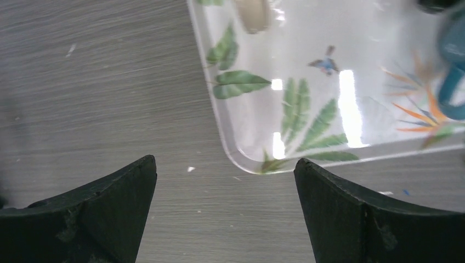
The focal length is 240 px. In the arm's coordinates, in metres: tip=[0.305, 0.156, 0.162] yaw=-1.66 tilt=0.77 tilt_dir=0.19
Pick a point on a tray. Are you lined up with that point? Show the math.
Tray: at (357, 114)
Going straight down, the gripper lands at: (257, 132)
Error right in the image ≈ 0.109 m
Error up in the image ≈ 0.023 m
Image right, in the arm's axes = (cos(yaw), sin(yaw)) = (cos(-1.66), sin(-1.66)) = (-0.089, -0.996)
Image up, in the arm's axes = (-sin(yaw), cos(yaw)) = (0.996, -0.089)
Move = error right · image right + error up · image up = 0.109 · (-0.089, -0.996) + 0.023 · (0.996, -0.089) = (0.013, -0.111) m
Target = tip + move = (0.305, 0.156) + (0.013, -0.111) = (0.318, 0.045) m
Distance to move = √(0.013² + (-0.111)²) = 0.112 m
Lined up (within 0.02 m)? 0.112 ≥ 0.02, so no
